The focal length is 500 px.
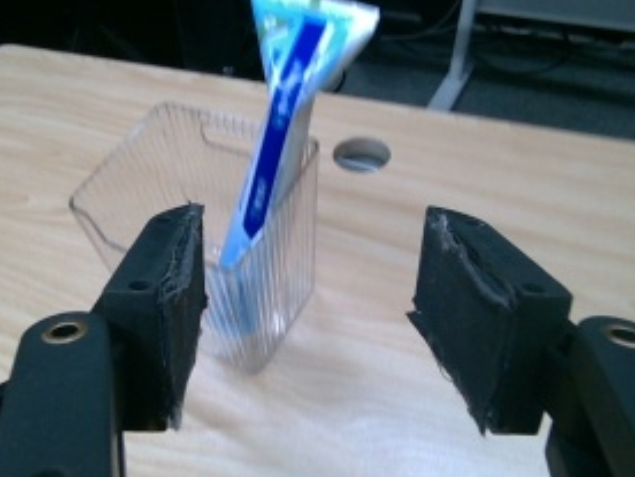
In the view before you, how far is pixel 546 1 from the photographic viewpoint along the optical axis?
1.428m

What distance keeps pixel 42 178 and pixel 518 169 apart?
16.31 inches

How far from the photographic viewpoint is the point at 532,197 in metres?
0.396

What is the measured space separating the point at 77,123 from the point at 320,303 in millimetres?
340

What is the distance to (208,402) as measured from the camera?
0.288 meters

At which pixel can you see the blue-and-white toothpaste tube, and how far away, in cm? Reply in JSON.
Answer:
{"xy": [291, 102], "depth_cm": 21.9}

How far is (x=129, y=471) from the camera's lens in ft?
0.856

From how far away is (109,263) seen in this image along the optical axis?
28.0 cm

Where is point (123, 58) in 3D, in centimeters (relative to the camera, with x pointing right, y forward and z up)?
(-62.1, 153.1, 57.4)

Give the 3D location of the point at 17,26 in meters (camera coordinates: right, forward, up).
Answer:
(-0.806, 1.255, 0.570)

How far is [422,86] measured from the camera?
1673mm

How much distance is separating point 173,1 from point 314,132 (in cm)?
154.3

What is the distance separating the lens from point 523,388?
0.260ft

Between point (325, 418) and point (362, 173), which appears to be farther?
point (362, 173)

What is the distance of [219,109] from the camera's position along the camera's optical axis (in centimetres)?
50.1

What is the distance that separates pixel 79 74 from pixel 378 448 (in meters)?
0.530

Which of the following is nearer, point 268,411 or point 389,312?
point 268,411
